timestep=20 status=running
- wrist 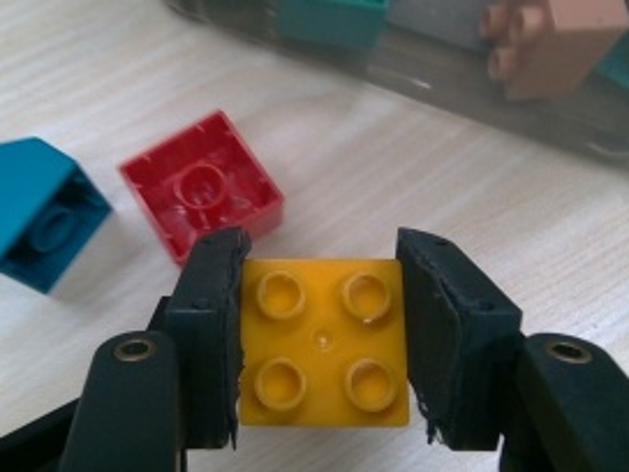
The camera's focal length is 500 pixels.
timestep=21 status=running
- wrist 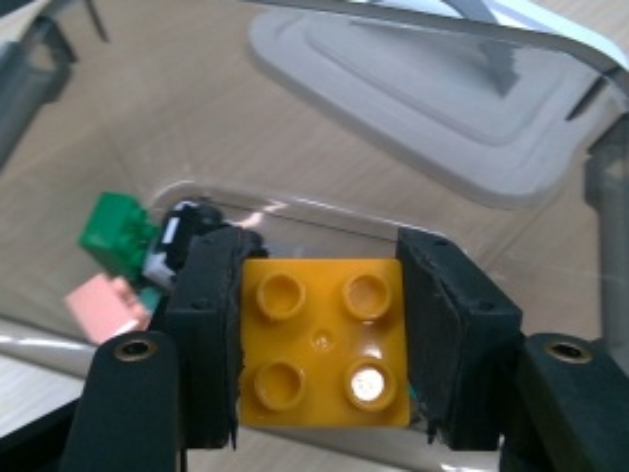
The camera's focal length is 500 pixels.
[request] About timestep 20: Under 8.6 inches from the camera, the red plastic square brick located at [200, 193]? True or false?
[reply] true
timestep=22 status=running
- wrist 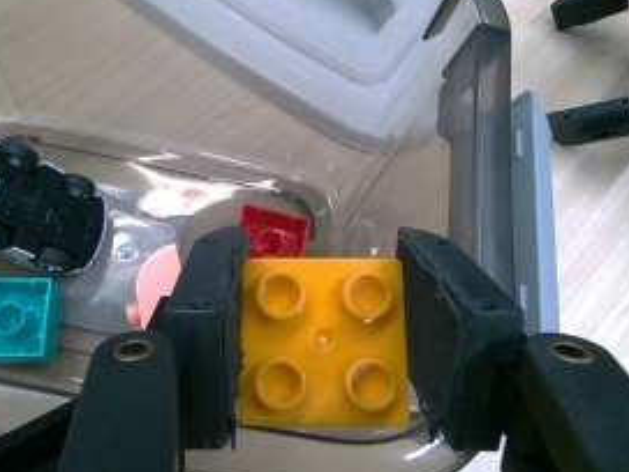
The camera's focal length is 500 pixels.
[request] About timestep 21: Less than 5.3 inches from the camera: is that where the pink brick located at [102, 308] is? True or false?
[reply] false
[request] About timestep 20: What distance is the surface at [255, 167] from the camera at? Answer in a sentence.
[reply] Along the camera's viewing axis, the surface at [255, 167] is 5.1 inches out.
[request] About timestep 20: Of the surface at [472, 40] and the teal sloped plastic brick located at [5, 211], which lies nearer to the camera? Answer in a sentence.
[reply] Out of the surface at [472, 40] and the teal sloped plastic brick located at [5, 211], closest to the camera is the teal sloped plastic brick located at [5, 211].
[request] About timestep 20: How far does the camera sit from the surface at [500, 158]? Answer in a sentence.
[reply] The surface at [500, 158] has a depth from the camera of 6.4 inches.
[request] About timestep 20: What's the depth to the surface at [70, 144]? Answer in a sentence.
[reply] Seen from the camera, the surface at [70, 144] lies at a depth of 6.0 inches.
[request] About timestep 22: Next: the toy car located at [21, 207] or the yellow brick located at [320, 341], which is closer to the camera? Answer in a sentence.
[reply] Weighing the toy car located at [21, 207] against the yellow brick located at [320, 341] for camera distance, the nearer is the yellow brick.
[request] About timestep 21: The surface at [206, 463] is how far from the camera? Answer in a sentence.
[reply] Seen from the camera, the surface at [206, 463] lies at a depth of 9.5 inches.
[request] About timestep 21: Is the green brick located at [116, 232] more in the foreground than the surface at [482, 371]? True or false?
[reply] false
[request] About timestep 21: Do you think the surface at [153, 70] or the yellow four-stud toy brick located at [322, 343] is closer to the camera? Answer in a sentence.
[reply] Of the surface at [153, 70] and the yellow four-stud toy brick located at [322, 343], nearest the camera position is the yellow four-stud toy brick located at [322, 343].
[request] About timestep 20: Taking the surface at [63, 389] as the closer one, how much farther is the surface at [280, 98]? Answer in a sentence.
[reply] Along the depth axis, the surface at [280, 98] lies beyond the surface at [63, 389] by 1.3 inches.
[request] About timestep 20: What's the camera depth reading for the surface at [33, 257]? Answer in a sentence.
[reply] The surface at [33, 257] lies at roughly 4.9 inches from the camera.
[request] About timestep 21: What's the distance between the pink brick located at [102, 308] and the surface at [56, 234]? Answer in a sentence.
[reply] The vector from the pink brick located at [102, 308] to the surface at [56, 234] has a length of 2.1 inches.
